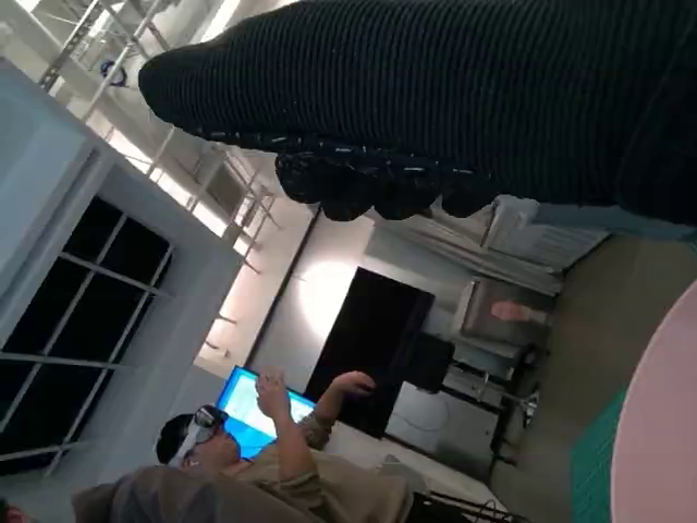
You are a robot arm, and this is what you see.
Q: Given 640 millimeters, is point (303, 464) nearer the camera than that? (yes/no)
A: No
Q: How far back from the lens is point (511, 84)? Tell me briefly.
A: The camera is separated from point (511, 84) by 64 millimeters.
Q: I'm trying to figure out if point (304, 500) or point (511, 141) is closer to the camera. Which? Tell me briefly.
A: Checking point (304, 500) against point (511, 141), the one with less depth is point (511, 141).
